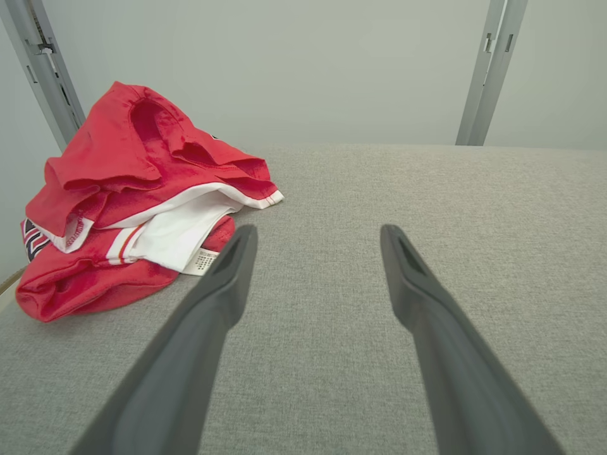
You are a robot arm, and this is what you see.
pixel (x=93, y=143) distance to camera ... 10.8 in
proximity winner pixel (x=480, y=26) vs the garment at (x=138, y=202) ... the garment at (x=138, y=202)
pixel (x=208, y=62) vs pixel (x=131, y=222) closest ... pixel (x=131, y=222)
pixel (x=570, y=104) distance to camera ... 26.9 in
estimated 3D distance, the garment at (x=138, y=202) to pixel (x=390, y=51) ... 24.8 in
